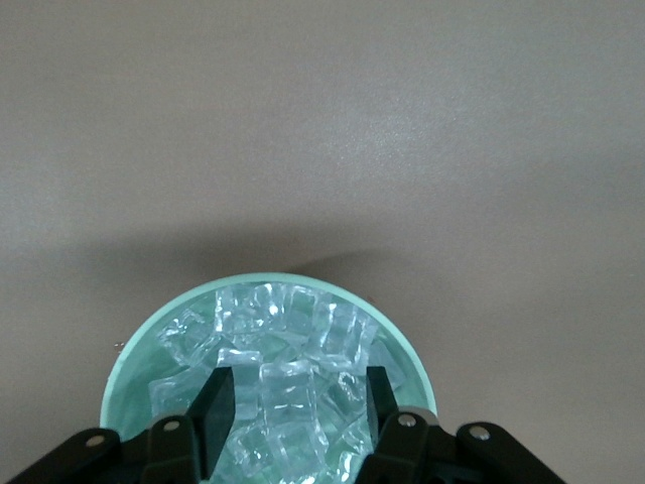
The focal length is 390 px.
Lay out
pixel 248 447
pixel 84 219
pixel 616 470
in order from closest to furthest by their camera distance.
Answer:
1. pixel 248 447
2. pixel 84 219
3. pixel 616 470

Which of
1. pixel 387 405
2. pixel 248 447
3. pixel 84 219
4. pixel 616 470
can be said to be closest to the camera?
pixel 387 405

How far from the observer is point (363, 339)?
16.7cm

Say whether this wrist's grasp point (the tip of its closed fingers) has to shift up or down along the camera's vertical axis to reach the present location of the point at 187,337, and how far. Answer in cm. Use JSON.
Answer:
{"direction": "up", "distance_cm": 1.9}

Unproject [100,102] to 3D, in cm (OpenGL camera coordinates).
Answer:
(-11.1, 7.0, -19.1)

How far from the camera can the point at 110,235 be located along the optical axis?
7.82 inches

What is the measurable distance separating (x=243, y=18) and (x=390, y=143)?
93 millimetres

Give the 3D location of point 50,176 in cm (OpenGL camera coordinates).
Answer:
(-13.8, 3.4, -19.5)

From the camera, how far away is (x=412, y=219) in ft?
0.655

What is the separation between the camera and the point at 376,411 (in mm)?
124

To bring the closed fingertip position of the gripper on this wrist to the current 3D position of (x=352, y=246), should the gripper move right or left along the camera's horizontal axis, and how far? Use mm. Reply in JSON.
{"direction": "right", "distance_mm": 25}

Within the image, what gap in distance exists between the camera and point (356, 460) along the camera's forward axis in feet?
0.576

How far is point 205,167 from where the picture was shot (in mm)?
195

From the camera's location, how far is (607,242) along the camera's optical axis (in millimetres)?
202

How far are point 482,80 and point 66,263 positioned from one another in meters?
0.231

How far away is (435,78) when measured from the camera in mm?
191

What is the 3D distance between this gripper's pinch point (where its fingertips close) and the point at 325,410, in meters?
0.025

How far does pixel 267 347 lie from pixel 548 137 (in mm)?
172

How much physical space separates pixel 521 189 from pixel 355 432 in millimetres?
145

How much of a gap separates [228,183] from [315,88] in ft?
0.210

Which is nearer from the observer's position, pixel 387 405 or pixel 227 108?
pixel 387 405

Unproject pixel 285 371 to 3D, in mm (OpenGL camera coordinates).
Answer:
(-18, -58, -176)

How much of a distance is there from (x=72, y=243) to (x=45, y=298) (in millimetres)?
33

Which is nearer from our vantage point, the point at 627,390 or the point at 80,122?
the point at 80,122

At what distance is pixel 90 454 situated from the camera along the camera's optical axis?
0.327ft

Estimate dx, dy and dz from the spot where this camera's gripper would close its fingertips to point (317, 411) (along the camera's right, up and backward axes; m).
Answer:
(0.008, -0.017, -0.014)

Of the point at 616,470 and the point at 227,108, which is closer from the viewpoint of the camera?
the point at 227,108
